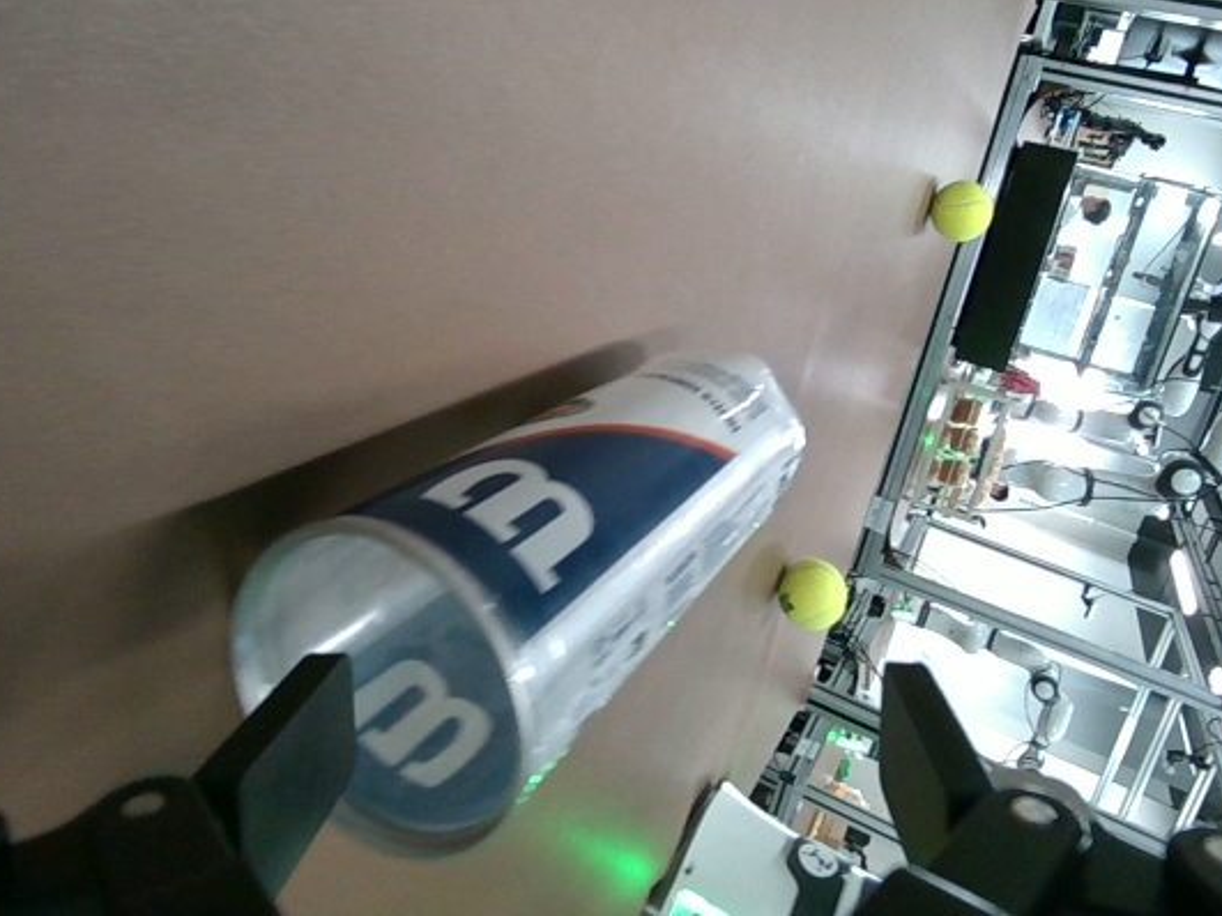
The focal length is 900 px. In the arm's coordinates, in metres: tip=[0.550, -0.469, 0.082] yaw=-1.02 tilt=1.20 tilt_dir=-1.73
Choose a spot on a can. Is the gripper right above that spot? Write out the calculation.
Can: pixel (564, 558)
Going straight down, the gripper lands at: (497, 652)
Gap right in the image ≈ 0.025 m
Gap up in the image ≈ -0.001 m
Image right, in the arm's axes = (cos(yaw), sin(yaw)) = (cos(-1.02), sin(-1.02)) = (0.523, -0.852)
Image up, in the arm's axes = (-sin(yaw), cos(yaw)) = (0.852, 0.523)
Move = gap right × image right + gap up × image up = 0.025 × (0.523, -0.852) + (-0.001) × (0.852, 0.523) = (0.012, -0.022) m
New position = tip + move = (0.550, -0.469) + (0.012, -0.022) = (0.562, -0.491) m
Distance to move = √(0.012² + (-0.022)²) = 0.025 m
Lined up (within 0.02 m)? 0.025 ≥ 0.02, so no
